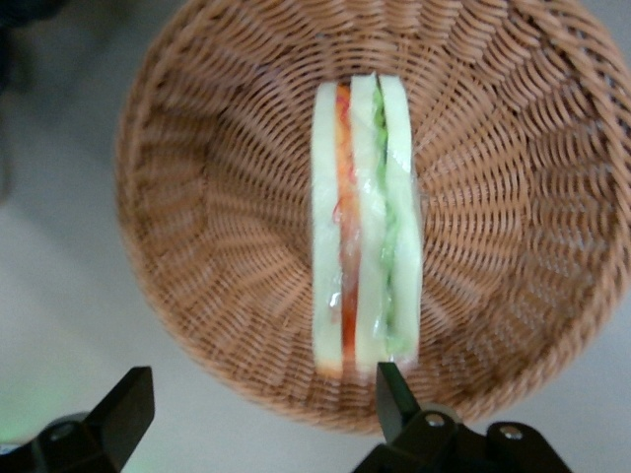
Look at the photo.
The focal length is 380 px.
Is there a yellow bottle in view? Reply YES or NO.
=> NO
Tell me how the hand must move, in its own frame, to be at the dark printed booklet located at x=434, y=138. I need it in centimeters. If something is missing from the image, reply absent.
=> absent
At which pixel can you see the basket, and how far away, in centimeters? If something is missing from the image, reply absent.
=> x=188, y=227, 27.1 cm
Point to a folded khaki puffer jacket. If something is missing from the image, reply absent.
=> absent
